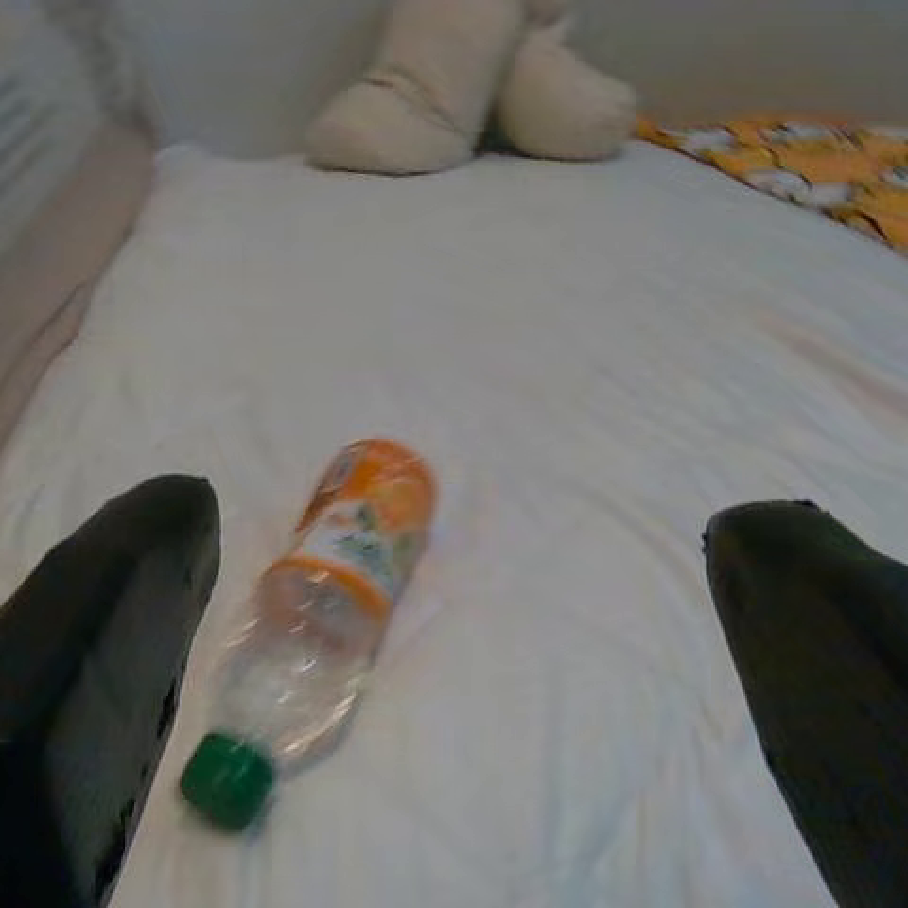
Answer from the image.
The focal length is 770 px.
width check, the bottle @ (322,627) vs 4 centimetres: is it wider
yes
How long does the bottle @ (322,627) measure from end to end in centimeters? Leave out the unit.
18.3
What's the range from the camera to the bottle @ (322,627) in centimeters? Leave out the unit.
31.1
